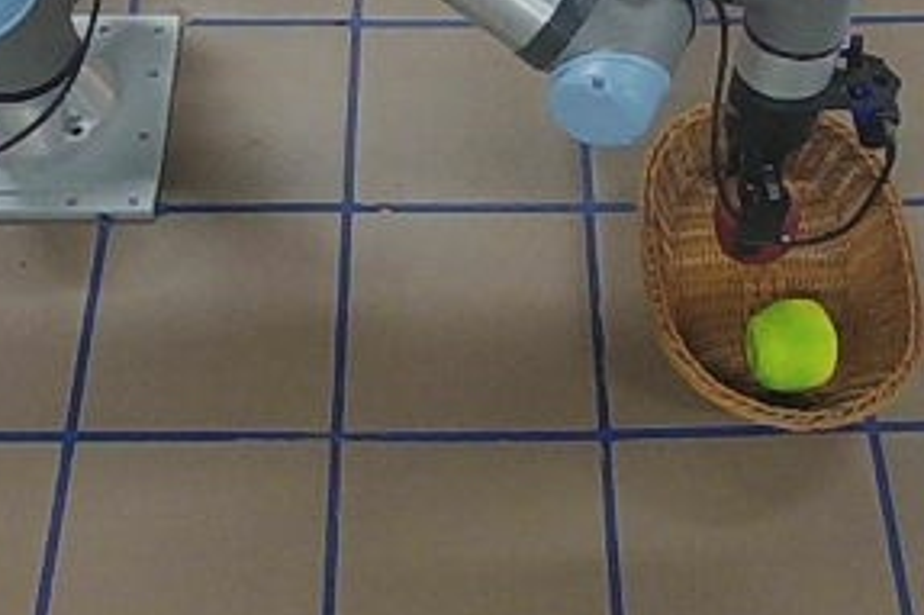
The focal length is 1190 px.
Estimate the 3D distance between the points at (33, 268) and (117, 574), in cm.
32.1
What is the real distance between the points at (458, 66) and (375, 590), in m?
0.562
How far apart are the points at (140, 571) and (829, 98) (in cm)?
68.4
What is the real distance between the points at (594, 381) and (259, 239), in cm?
35.5
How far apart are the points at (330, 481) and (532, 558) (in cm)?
18.9
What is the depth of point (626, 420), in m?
1.070
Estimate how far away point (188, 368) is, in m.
1.098
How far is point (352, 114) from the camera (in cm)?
124.2
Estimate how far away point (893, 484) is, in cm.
103.6
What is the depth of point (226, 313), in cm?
112.6
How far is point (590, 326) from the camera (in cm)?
111.7
